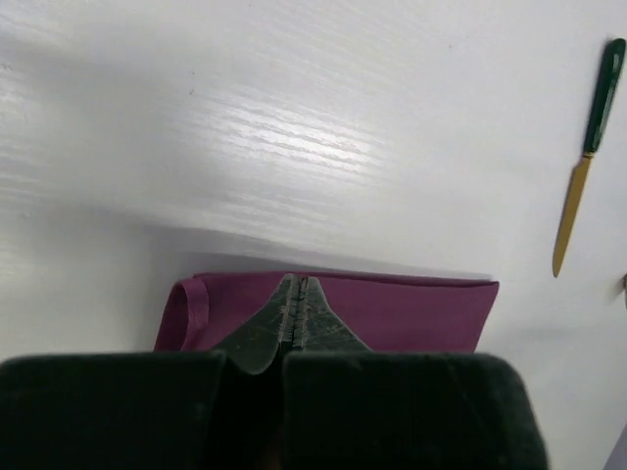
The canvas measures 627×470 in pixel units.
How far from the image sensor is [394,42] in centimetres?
19.4

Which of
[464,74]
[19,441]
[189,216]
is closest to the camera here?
[19,441]

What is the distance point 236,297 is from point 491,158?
0.192 meters

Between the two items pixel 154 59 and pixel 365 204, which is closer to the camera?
pixel 154 59

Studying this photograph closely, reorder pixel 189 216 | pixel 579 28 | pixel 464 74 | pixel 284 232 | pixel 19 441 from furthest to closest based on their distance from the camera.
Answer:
pixel 579 28
pixel 464 74
pixel 284 232
pixel 189 216
pixel 19 441

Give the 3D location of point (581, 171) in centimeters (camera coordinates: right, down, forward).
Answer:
(21.9, -5.7, 31.3)

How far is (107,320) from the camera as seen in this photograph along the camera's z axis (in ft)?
0.568

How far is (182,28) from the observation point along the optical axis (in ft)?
0.490

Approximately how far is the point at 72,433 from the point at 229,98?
0.159 metres

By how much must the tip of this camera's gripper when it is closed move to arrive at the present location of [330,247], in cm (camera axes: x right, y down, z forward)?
(1.4, -1.2, 7.1)

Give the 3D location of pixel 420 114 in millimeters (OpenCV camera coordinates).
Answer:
(60, -72, 218)

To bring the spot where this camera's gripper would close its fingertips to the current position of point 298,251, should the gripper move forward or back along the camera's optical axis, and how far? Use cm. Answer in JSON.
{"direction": "forward", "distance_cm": 6.1}

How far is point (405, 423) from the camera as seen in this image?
3.0cm

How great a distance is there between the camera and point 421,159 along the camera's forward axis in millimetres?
231

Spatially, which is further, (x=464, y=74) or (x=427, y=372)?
(x=464, y=74)

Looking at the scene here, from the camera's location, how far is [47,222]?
0.490 ft

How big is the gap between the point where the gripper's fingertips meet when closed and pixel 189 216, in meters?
0.065

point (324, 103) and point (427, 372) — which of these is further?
point (324, 103)

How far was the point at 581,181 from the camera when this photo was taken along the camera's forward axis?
0.317 m

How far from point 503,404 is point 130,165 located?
0.533 ft

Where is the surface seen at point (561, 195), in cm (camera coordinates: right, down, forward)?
(20.4, -3.8, 31.6)

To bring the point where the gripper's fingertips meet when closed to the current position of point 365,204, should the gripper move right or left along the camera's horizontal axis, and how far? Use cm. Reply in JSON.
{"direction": "right", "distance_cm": 3.5}

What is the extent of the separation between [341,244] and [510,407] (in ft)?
0.635

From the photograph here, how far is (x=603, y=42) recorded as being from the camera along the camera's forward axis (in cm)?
27.3

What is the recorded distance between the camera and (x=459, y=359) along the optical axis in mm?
33

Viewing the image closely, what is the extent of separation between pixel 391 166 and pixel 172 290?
0.136 meters

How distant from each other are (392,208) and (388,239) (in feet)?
0.067
